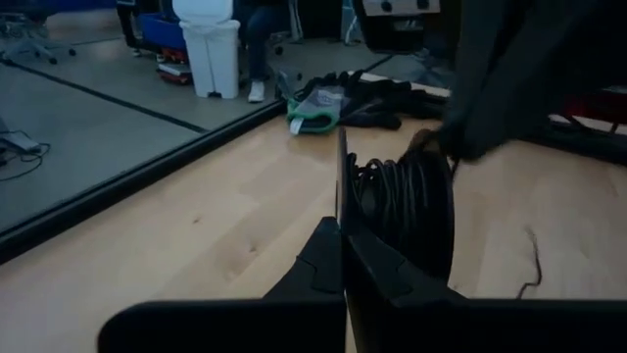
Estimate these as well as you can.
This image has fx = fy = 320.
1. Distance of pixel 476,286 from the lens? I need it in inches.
Approximately 10 inches
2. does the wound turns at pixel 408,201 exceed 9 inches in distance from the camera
No
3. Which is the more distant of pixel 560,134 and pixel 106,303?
Pixel 560,134
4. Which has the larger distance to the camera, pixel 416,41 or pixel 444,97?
Pixel 444,97
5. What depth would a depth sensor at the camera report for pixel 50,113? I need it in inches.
Approximately 94 inches
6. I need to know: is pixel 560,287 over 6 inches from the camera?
Yes
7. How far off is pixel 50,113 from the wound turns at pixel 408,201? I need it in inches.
Approximately 122 inches
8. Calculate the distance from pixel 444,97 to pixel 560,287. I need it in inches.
Approximately 16 inches
